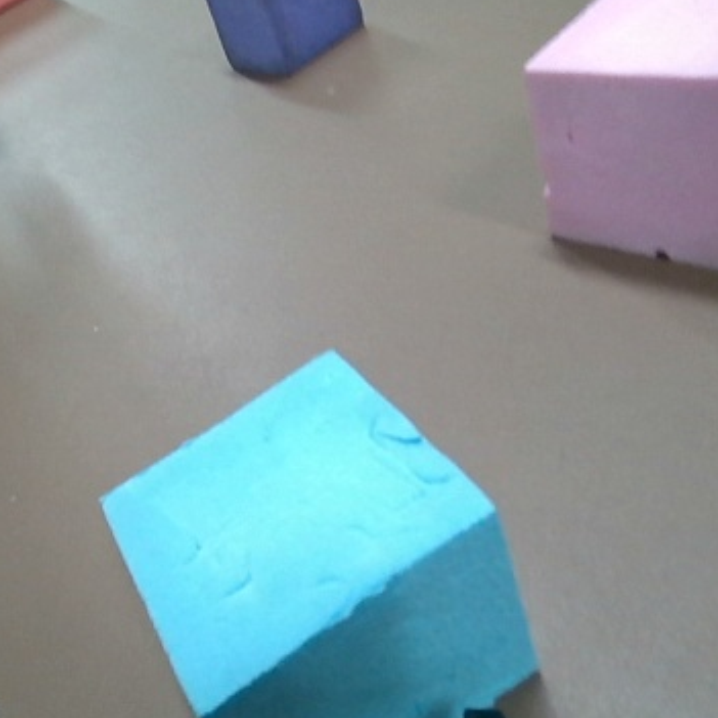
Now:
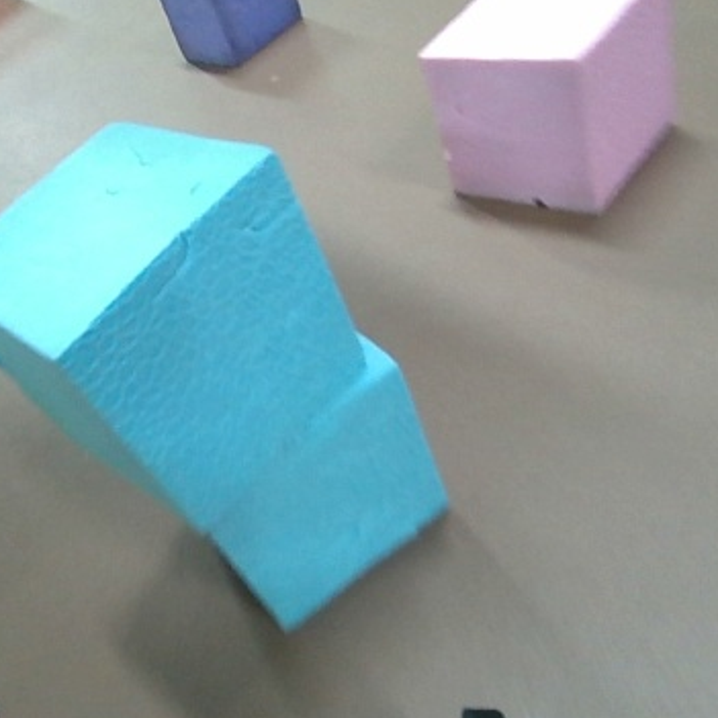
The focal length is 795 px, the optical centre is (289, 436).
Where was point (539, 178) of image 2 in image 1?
[667, 226]
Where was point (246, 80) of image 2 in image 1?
[298, 91]
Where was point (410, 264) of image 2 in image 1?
[495, 322]
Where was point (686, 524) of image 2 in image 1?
out of view
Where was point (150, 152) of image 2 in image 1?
moved
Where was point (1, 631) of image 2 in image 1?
out of view
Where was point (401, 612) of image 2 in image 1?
out of view
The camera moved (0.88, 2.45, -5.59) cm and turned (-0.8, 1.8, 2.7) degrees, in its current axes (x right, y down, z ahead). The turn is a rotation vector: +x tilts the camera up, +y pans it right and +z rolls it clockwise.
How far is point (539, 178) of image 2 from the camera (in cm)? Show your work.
In image 1: (667, 226)
Lens distortion: small
With the camera's turn undone = (667, 226) rotated by (0.8, -1.8, -2.7) degrees = (628, 200)
Disparity in x = 628 - 539 = 89 px
Pixels from centre = 628 - 289 = 339 px
Depth = (focal length · move right - pixels from centre · move ahead) / disparity = (795 · 0.88 - 339 · (-5.59)) / 89 = (699.6 - (-1895.01)) / 89 = 2594.61 / 89 = 29.2 cm
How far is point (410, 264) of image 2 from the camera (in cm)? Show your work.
In image 1: (495, 322)
Lens distortion: small
With the camera's turn undone = (495, 322) rotated by (0.8, -1.8, -2.7) degrees = (463, 303)
Disparity in x = 463 - 410 = 53 px
Pixels from centre = 463 - 289 = 174 px
Depth = (focal length · move right - pixels from centre · move ahead) / disparity = (795 · 0.88 - 174 · (-5.59)) / 53 = (699.6 - (-972.66)) / 53 = 1672.26 / 53 = 31.6 cm
